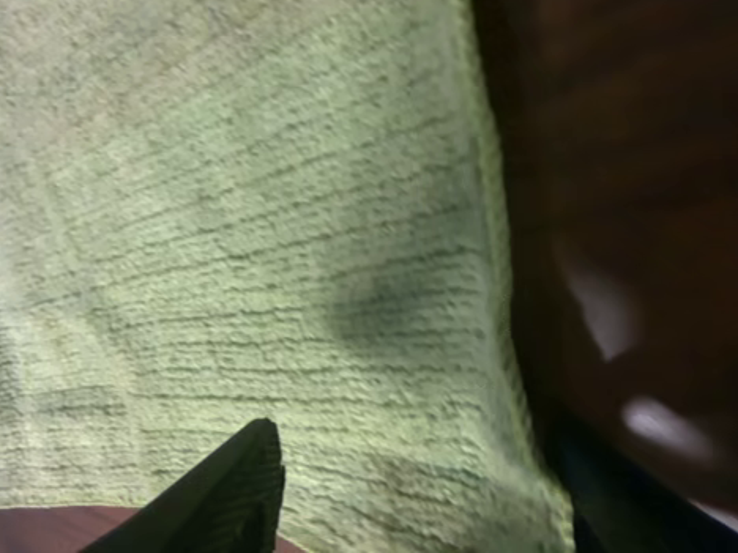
Is the cloth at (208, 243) on the left or right of the gripper as seen in the photo?

Left.

Work out how far the cloth is from the camera's viewpoint.

12.3cm.

Along the gripper frame's vertical axis, how far is the cloth from where the gripper points?

2.5cm up.

